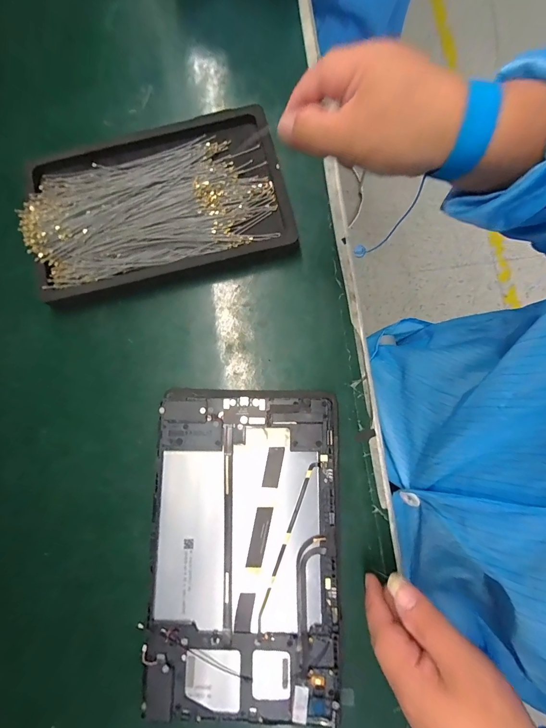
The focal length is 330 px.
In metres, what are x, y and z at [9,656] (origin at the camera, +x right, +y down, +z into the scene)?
(-0.239, 0.266, 0.296)

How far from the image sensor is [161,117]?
356 millimetres

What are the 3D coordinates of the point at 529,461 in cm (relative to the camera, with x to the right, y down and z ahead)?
(17.1, 6.5, 21.7)

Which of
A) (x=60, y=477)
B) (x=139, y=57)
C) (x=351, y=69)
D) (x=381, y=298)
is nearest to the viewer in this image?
(x=351, y=69)

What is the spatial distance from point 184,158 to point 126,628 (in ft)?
1.423

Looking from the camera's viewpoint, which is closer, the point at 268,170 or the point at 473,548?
the point at 473,548

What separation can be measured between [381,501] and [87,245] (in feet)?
1.175

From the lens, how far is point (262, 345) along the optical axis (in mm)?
312

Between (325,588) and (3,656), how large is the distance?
0.300m

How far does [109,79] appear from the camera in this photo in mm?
371

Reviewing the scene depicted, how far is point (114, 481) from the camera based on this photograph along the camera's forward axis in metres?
0.293

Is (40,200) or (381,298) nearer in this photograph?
(40,200)

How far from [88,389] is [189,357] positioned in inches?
3.91

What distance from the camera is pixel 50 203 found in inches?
12.29

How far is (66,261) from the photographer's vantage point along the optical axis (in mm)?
309

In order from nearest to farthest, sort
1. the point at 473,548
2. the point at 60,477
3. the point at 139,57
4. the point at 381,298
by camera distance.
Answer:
1. the point at 473,548
2. the point at 60,477
3. the point at 139,57
4. the point at 381,298

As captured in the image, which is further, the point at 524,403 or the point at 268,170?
the point at 268,170

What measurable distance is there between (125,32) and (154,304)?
0.334 m

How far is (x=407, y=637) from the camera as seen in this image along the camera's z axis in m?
0.209

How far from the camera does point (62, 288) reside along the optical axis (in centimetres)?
30.5

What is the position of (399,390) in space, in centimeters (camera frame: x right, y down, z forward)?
(15.3, 3.2, 39.3)

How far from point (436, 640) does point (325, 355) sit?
0.215 metres

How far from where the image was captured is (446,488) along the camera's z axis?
281 millimetres
